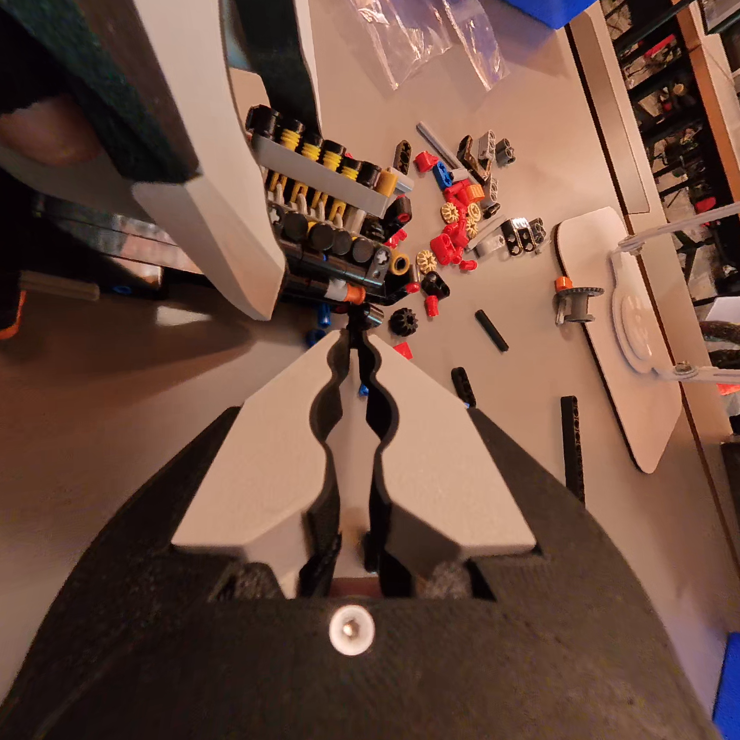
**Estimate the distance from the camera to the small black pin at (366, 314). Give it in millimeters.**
147

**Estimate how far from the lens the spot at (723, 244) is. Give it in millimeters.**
1498

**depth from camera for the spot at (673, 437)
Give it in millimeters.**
391

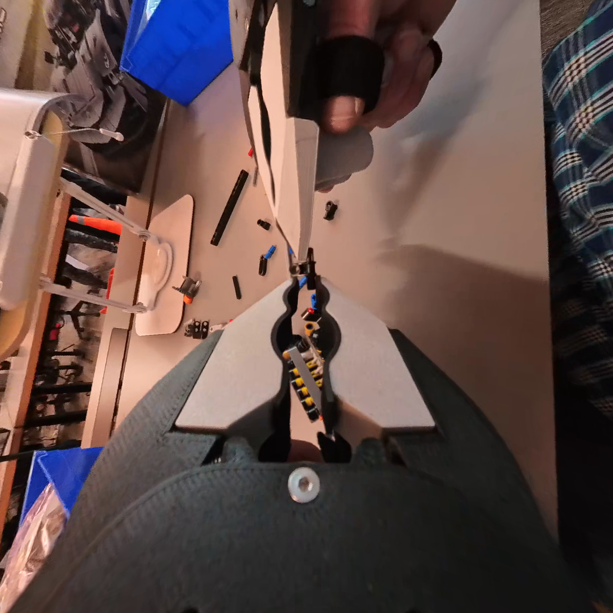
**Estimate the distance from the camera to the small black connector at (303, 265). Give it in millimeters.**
145

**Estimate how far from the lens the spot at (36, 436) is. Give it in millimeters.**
3507

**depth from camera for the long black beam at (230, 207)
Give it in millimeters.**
332

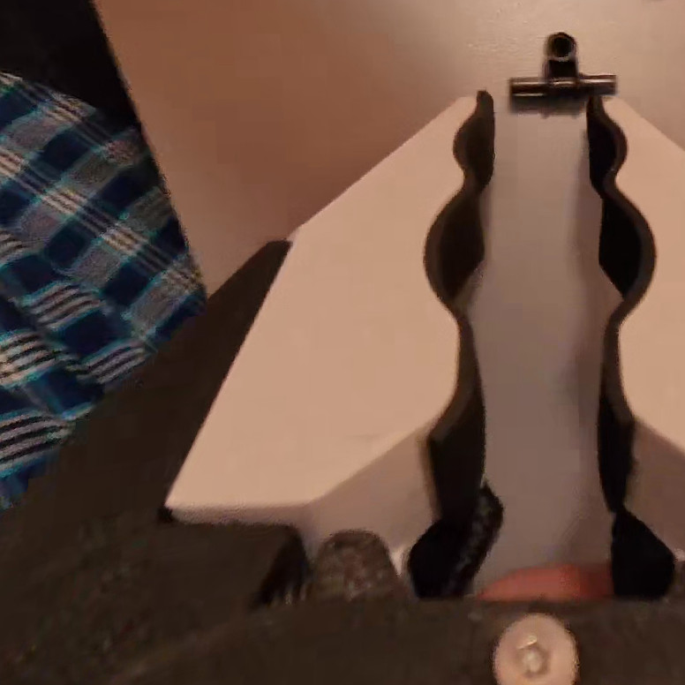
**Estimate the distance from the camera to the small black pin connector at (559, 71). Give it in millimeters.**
141

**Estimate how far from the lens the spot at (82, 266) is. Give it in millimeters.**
228

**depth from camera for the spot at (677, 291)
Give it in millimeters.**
79

